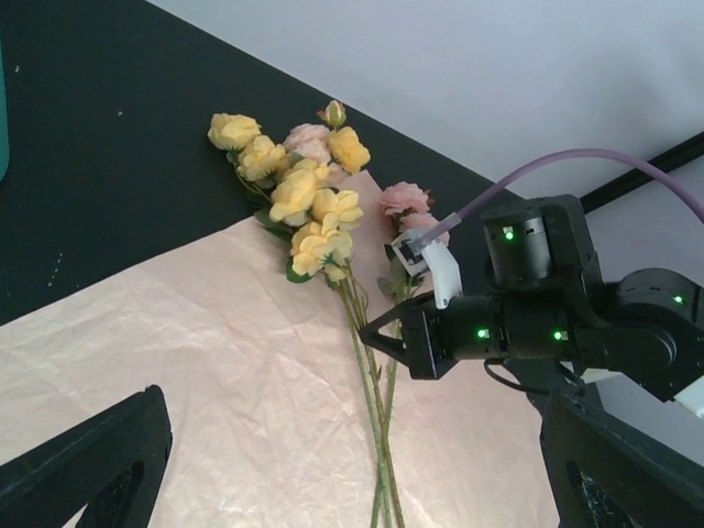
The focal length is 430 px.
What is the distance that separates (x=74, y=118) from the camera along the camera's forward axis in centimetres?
39.7

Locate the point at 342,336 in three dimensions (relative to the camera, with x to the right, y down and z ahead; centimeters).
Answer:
(-1.2, 7.6, 47.7)

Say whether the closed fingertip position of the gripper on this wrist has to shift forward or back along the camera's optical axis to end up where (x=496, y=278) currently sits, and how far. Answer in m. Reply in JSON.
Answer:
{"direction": "forward", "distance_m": 0.242}

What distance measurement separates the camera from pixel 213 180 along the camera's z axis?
0.46 m

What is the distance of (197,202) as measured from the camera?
43.8 centimetres

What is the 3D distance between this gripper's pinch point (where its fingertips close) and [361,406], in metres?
0.38

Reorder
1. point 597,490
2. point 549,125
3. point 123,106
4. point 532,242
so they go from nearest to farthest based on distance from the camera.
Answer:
point 597,490 → point 532,242 → point 123,106 → point 549,125

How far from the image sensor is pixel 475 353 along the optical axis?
359 millimetres

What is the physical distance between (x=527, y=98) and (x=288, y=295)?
51.1cm

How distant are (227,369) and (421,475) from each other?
24.3 cm

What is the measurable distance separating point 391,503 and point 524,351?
0.706ft

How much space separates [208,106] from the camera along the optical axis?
50.1 centimetres

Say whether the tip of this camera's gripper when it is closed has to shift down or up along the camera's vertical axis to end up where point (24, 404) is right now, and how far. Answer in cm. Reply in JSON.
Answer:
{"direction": "down", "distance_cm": 5.9}

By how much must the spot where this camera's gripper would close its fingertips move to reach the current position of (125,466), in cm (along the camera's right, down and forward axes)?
(-4.3, 0.4, -1.7)

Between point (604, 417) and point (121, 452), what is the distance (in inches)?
3.42

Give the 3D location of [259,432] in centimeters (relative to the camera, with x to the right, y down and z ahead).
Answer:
(-8.3, 14.5, 37.6)

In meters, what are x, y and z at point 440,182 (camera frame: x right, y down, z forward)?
(0.150, -0.147, 0.743)

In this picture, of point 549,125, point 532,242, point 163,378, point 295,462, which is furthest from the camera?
point 549,125

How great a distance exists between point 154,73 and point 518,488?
0.66m

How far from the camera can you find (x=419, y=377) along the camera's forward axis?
1.212ft

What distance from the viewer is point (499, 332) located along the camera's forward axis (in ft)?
1.12

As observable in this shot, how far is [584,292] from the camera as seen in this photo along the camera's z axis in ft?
0.97

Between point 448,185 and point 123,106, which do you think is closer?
point 123,106

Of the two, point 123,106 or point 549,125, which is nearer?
point 123,106

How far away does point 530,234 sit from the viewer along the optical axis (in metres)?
0.30

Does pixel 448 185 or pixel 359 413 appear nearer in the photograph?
pixel 359 413

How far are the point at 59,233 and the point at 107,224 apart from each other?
0.04 m
